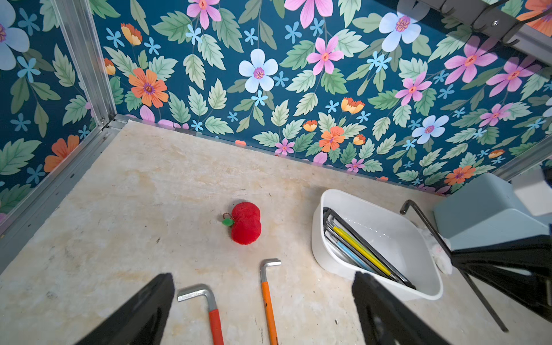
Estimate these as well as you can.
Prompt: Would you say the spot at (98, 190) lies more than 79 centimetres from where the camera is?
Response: No

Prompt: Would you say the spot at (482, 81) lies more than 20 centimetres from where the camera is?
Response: Yes

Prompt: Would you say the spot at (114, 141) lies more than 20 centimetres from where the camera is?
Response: Yes

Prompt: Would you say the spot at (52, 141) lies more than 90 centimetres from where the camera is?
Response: No

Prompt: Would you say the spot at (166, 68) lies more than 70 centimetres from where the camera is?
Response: No

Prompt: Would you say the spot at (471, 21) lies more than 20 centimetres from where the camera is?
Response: Yes

